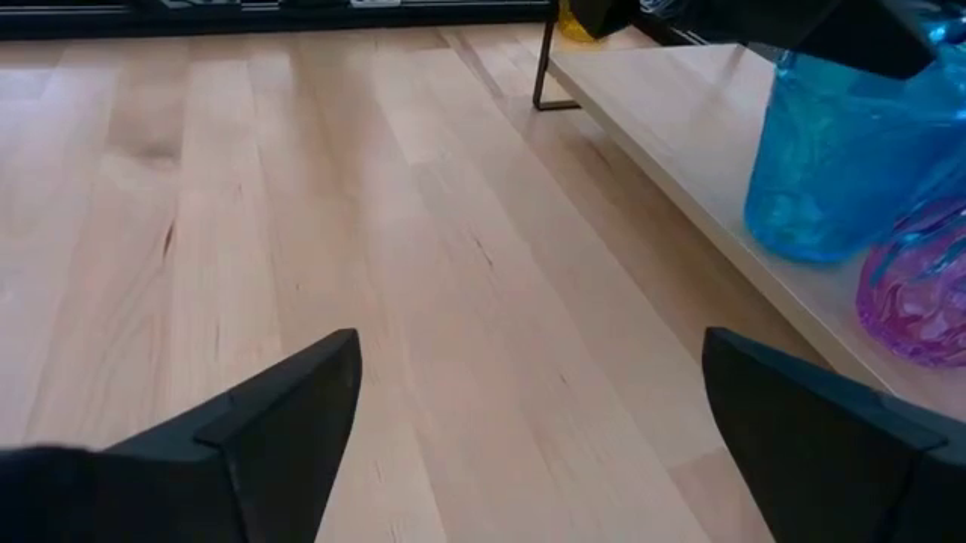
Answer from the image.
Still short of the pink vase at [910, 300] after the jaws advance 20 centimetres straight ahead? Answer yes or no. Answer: No
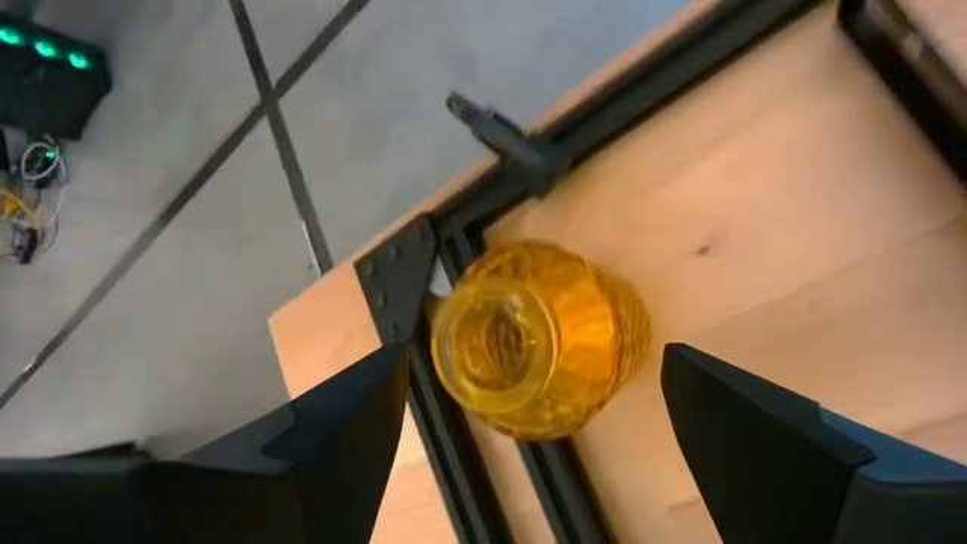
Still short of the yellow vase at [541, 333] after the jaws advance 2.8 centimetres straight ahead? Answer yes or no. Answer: Yes
